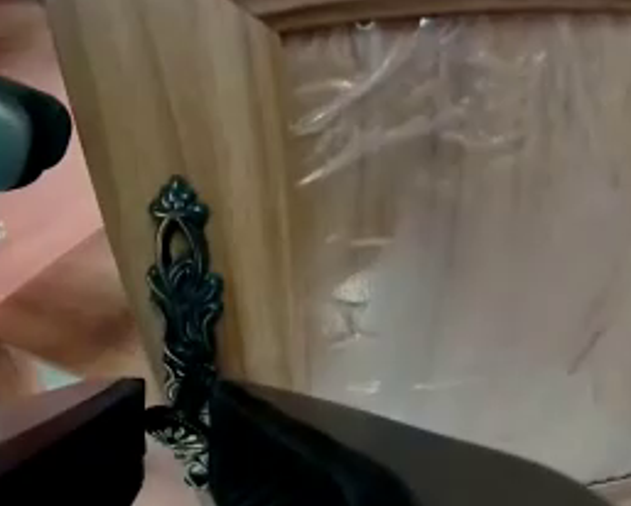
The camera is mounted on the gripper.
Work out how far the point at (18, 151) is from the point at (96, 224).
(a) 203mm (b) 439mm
(b) 439mm
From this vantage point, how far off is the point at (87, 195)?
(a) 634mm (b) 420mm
(b) 420mm
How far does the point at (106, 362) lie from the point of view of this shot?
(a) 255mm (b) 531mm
(a) 255mm
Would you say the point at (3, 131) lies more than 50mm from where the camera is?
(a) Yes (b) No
(a) Yes
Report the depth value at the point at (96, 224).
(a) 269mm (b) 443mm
(b) 443mm
